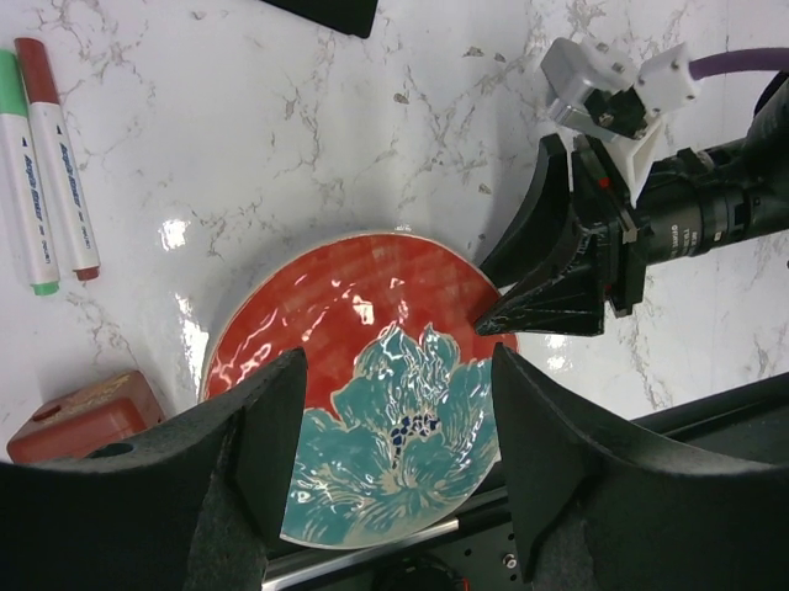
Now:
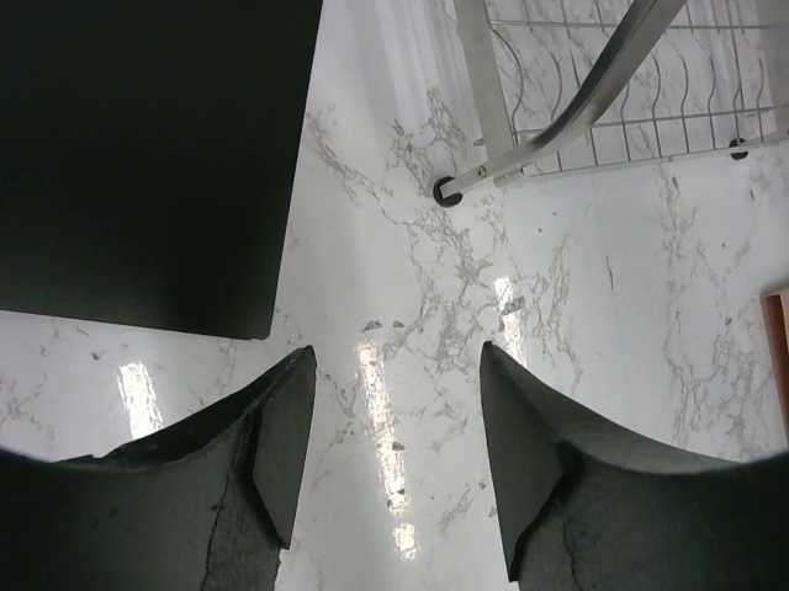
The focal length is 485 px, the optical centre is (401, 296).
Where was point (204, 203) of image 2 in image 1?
out of view
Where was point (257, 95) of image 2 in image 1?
out of view
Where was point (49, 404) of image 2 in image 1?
[150, 58]
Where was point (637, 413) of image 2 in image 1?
hidden
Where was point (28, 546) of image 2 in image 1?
on the gripper
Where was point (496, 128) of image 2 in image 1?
out of view
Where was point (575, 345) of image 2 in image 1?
[674, 129]
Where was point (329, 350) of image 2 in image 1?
[427, 67]
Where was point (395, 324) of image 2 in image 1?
[496, 57]
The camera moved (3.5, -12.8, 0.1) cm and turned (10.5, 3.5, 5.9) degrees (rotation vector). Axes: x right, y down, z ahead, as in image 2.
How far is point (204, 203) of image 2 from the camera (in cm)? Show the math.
In image 1: out of view, so can't triangulate
Depth ≈ 30.5 cm
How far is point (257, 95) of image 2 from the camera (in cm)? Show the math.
In image 1: out of view, so can't triangulate
Depth ≈ 32.1 cm
